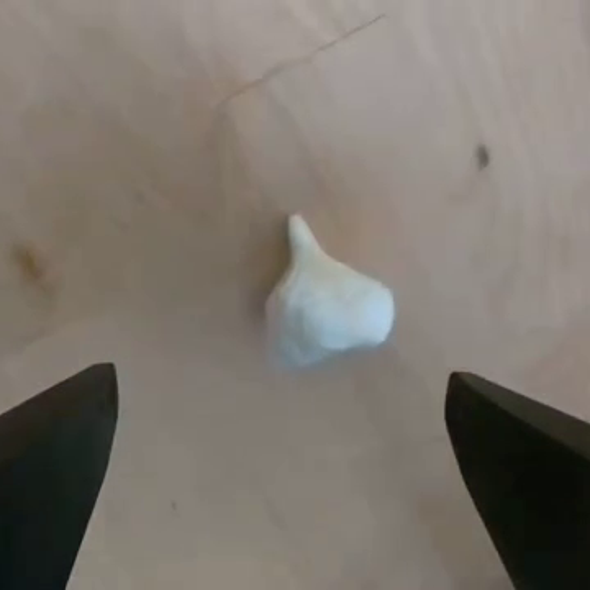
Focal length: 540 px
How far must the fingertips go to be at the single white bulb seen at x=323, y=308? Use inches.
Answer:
approximately 1.1 inches
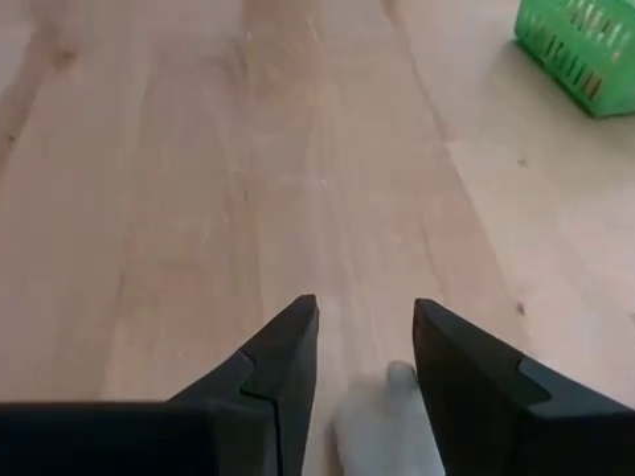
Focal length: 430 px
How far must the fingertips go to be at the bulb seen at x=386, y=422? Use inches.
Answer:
approximately 1.6 inches
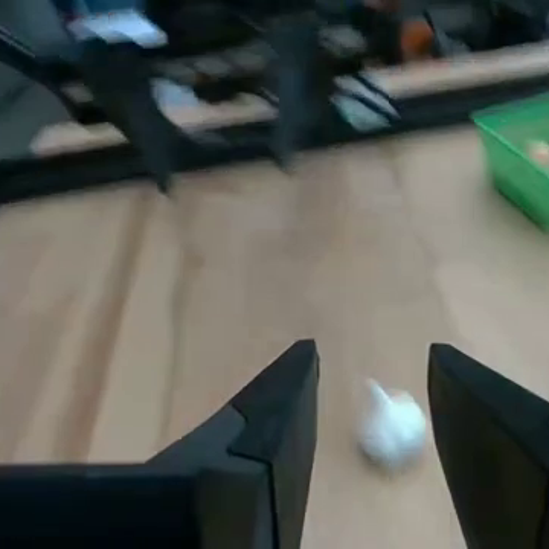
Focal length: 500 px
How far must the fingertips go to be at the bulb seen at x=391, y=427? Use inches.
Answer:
approximately 6.2 inches
